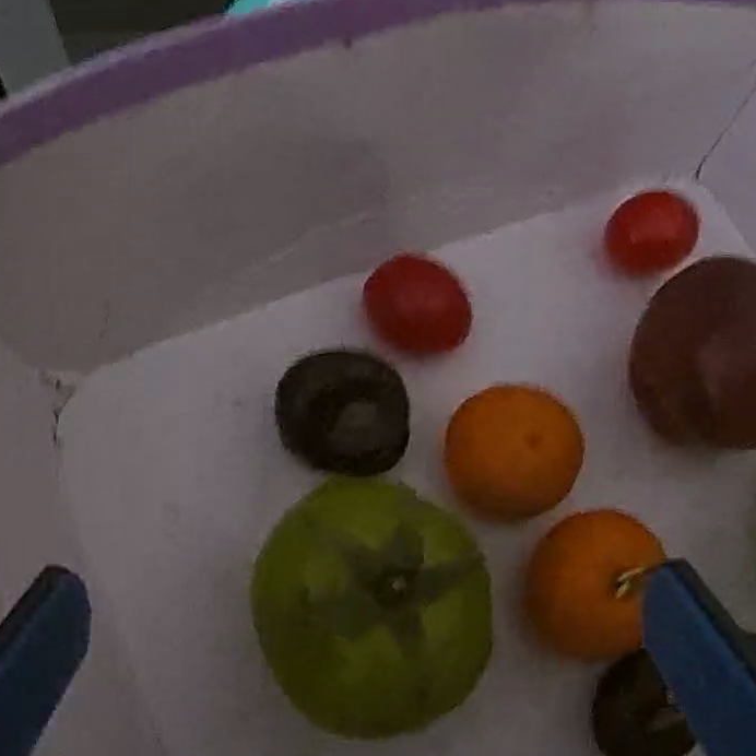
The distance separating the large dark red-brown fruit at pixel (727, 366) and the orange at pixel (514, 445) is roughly 7.1 centimeters.
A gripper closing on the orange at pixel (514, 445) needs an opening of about 4.2 centimeters.
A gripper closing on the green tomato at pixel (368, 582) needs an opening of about 5.9 centimeters.
